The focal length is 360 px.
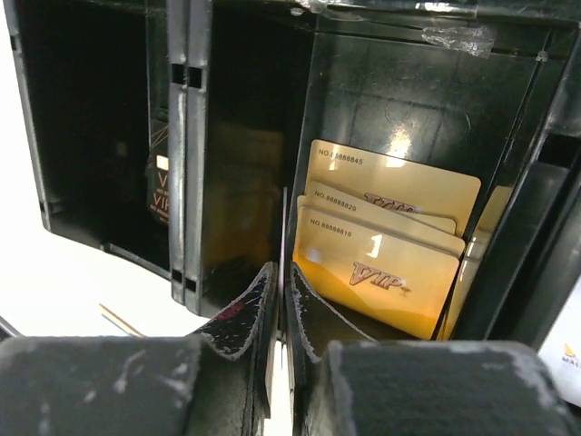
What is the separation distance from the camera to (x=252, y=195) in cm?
17.6

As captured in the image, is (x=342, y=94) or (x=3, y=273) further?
(x=3, y=273)

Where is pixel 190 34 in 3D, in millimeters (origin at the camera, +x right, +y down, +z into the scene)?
(-34, -64, 121)

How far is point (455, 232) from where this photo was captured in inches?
6.60

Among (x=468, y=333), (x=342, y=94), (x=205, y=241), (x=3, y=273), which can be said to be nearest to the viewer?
(x=468, y=333)

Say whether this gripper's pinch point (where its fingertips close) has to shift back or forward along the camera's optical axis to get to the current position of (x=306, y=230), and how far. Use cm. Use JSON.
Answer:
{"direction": "forward", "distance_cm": 5.8}

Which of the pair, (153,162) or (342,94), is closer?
(342,94)

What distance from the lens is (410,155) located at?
169mm

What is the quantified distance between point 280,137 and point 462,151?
0.282 feet

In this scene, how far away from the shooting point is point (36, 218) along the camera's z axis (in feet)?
1.274

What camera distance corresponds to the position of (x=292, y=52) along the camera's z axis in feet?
0.538

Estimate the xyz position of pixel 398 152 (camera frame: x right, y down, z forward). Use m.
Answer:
(0.052, -0.033, 0.171)

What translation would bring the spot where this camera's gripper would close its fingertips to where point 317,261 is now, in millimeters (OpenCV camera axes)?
(20, 3, 61)

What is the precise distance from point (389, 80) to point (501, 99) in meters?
0.047

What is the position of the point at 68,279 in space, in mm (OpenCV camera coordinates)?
(-248, 65, 394)

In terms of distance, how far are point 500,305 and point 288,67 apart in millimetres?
130

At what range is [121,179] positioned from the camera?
24.7cm

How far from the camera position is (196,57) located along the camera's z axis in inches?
4.82

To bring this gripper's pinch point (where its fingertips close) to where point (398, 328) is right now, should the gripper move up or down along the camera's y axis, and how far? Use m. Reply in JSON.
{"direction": "down", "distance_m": 0.040}

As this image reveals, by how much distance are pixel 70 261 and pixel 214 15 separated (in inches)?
13.97

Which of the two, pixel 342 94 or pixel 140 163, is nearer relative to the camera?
pixel 342 94

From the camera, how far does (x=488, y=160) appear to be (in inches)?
6.02

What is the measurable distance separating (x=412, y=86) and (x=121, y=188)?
0.199 metres

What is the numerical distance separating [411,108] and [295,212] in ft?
0.278

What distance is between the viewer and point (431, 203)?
6.67 inches

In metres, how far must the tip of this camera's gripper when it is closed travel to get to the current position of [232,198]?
0.040

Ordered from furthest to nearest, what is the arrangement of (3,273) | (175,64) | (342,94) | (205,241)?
(3,273) > (342,94) > (205,241) > (175,64)
